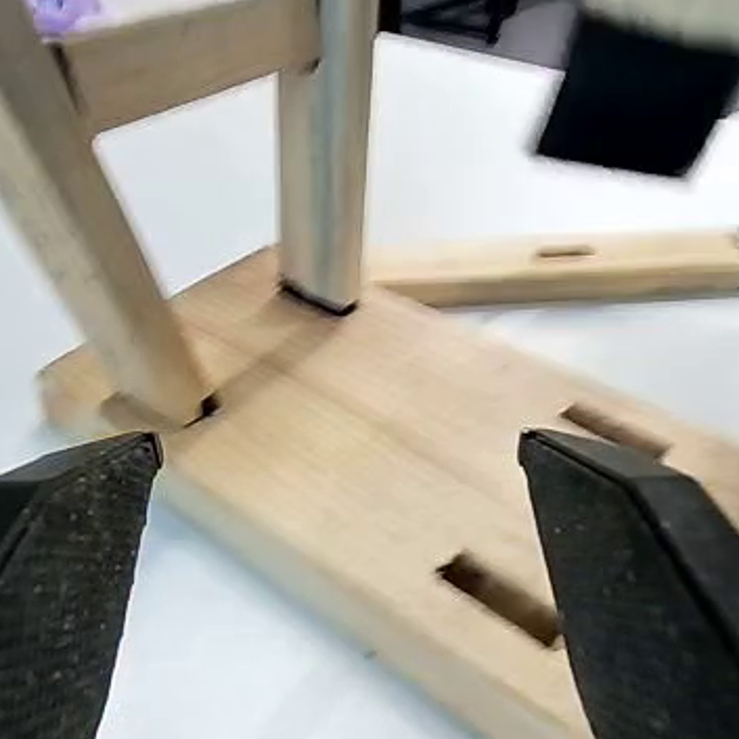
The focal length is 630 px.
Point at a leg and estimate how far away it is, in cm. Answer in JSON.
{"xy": [331, 155], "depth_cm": 24.0}
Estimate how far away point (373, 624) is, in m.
0.186
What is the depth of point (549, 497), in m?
0.090
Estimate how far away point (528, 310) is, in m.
0.326
